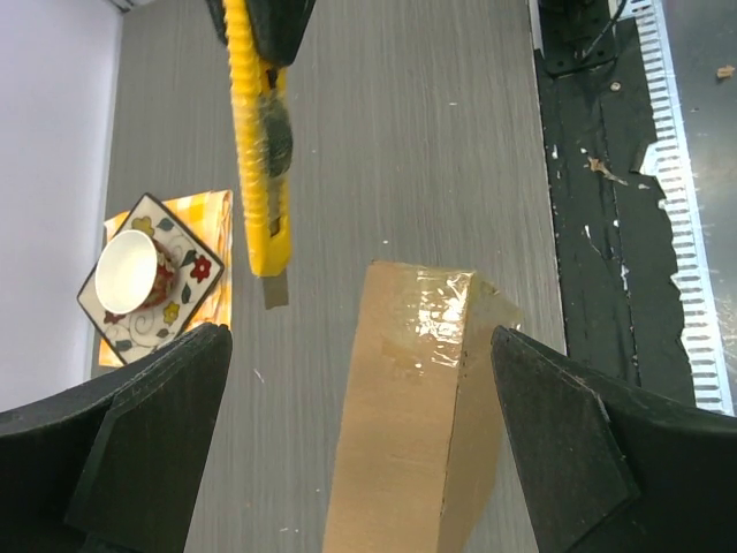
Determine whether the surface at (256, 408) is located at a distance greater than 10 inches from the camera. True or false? true
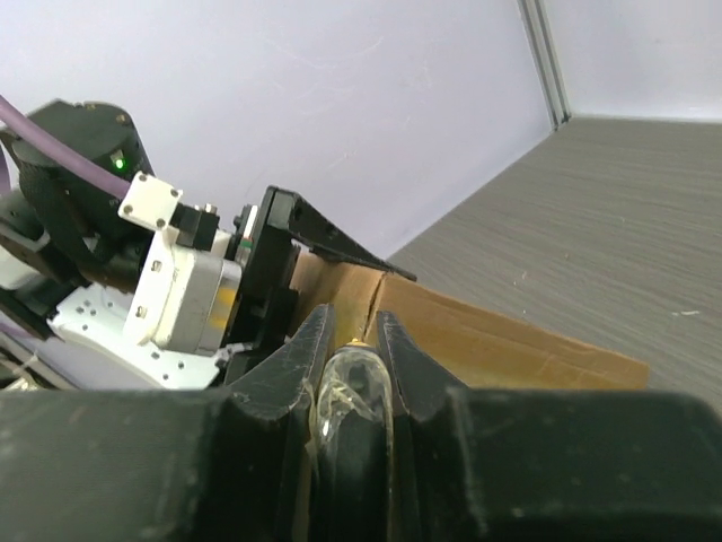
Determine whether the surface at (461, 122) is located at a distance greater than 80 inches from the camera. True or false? false
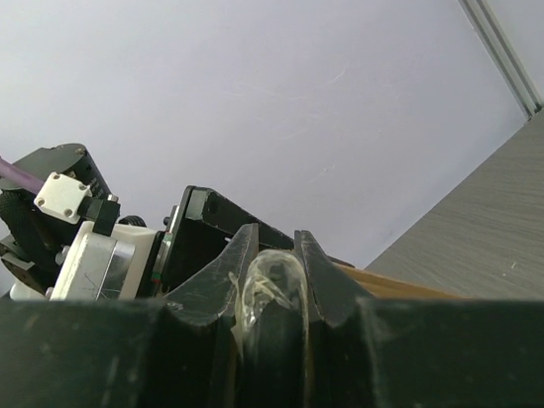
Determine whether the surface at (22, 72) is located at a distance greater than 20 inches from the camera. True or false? true
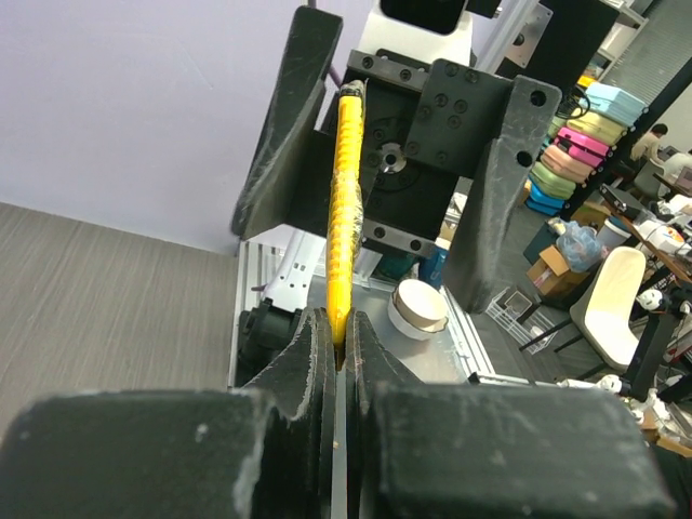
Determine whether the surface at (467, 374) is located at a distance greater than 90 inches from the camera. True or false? false
